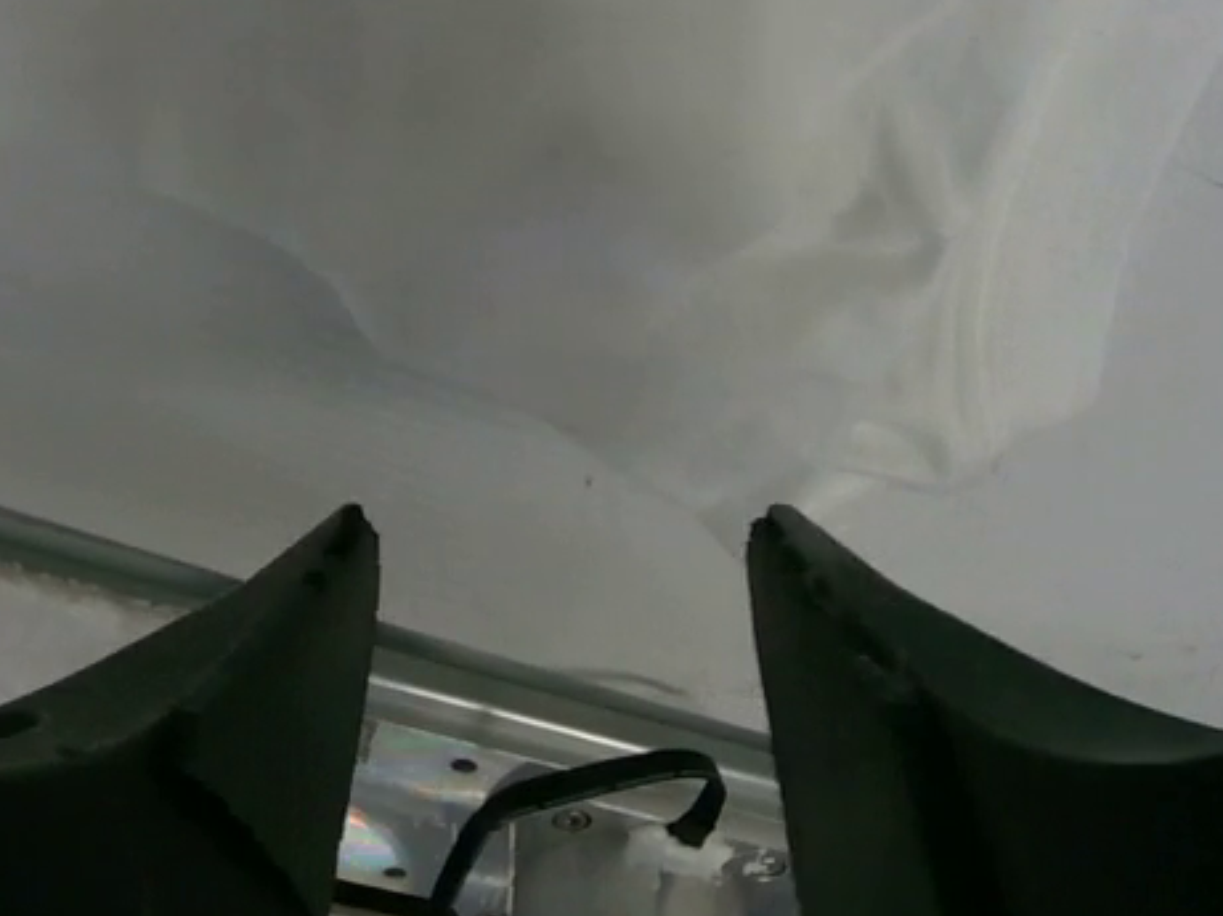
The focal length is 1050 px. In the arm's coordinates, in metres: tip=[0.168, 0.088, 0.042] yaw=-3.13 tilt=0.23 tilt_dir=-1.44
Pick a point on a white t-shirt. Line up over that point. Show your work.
White t-shirt: at (590, 115)
Going straight down, the gripper lands at: (570, 311)
Error right in the picture ≈ 0.003 m
Error up in the picture ≈ 0.038 m
Picture right, in the arm's axes = (cos(yaw), sin(yaw)) = (cos(-3.13), sin(-3.13)) = (-1.000, -0.012)
Picture up, in the arm's axes = (-sin(yaw), cos(yaw)) = (0.012, -1.000)
Move = error right × picture right + error up × picture up = 0.003 × (-1.000, -0.012) + 0.038 × (0.012, -1.000) = (-0.003, -0.038) m
Target = tip + move = (0.168, 0.088) + (-0.003, -0.038) = (0.165, 0.050) m
Distance to move = √((-0.003)² + (-0.038)²) = 0.038 m
Already lined up (within 0.02 m)? 0.038 ≥ 0.02, so no
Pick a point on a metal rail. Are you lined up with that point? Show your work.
Metal rail: at (33, 529)
Going straight down, the gripper lands at: (570, 311)
Error right in the picture ≈ -0.122 m
Error up in the picture ≈ -0.060 m
Picture right, in the arm's axes = (cos(yaw), sin(yaw)) = (cos(-3.13), sin(-3.13)) = (-1.000, -0.012)
Picture up, in the arm's axes = (-sin(yaw), cos(yaw)) = (0.012, -1.000)
Move = error right × picture right + error up × picture up = -0.122 × (-1.000, -0.012) + (-0.060) × (0.012, -1.000) = (0.121, 0.061) m
Target = tip + move = (0.168, 0.088) + (0.121, 0.061) = (0.289, 0.149) m
Distance to move = √(0.121² + 0.061²) = 0.136 m
Lined up (within 0.02 m)? 0.136 ≥ 0.02, so no
